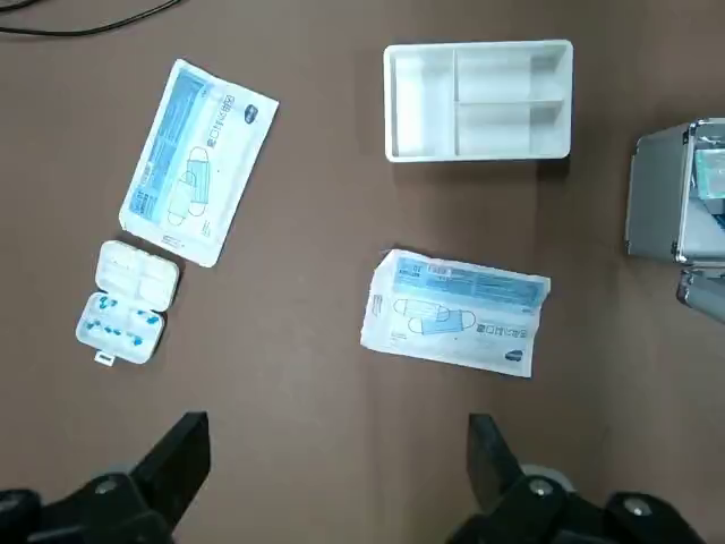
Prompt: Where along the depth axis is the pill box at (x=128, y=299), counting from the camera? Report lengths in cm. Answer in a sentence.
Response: From the viewpoint of this photo, the pill box at (x=128, y=299) is 61.7 centimeters away.

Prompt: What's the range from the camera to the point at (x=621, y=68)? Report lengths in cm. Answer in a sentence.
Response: Relative to the camera, the point at (x=621, y=68) sits at a depth of 57.4 centimeters.

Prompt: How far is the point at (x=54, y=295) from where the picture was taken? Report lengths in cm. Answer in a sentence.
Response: Seen from the camera, the point at (x=54, y=295) lies at a depth of 63.3 centimeters.

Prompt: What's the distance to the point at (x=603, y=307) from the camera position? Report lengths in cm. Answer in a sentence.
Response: The camera's distance to the point at (x=603, y=307) comes out to 61.4 centimeters.

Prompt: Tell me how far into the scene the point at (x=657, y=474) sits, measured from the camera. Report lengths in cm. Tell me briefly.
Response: The depth at the point at (x=657, y=474) is 64.4 centimeters.

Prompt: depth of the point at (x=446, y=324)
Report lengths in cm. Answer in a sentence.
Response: The estimated depth of the point at (x=446, y=324) from the camera is 60.9 centimeters.

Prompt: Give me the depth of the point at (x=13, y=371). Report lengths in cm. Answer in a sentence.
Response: Along the camera's viewing axis, the point at (x=13, y=371) is 64.9 centimeters out.

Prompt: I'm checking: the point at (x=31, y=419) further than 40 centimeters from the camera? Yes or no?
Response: Yes.

